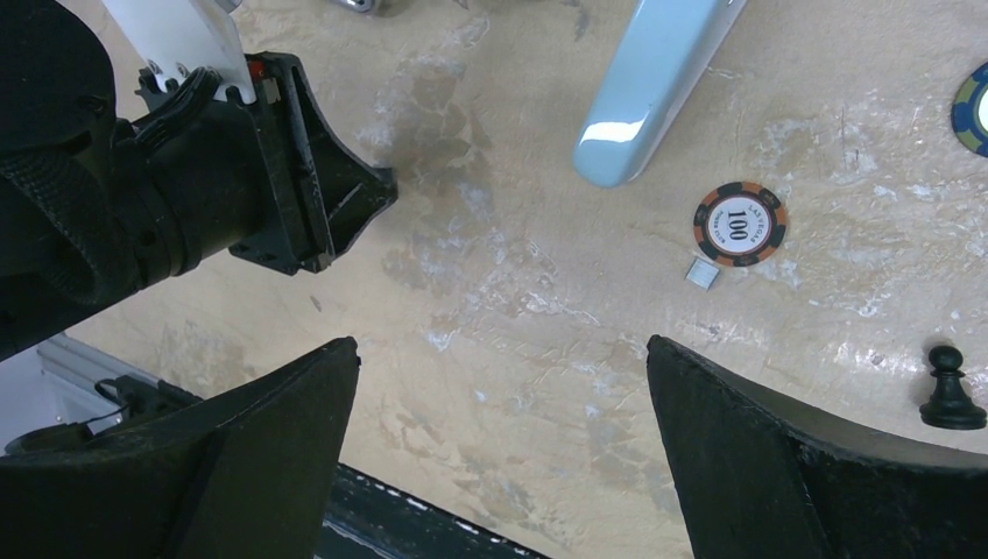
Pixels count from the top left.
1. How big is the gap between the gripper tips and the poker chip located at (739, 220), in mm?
around 152 millimetres
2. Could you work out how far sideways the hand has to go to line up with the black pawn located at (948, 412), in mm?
184 millimetres right
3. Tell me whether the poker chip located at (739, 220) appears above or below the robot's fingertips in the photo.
above
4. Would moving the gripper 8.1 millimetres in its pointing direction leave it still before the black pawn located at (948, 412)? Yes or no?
yes
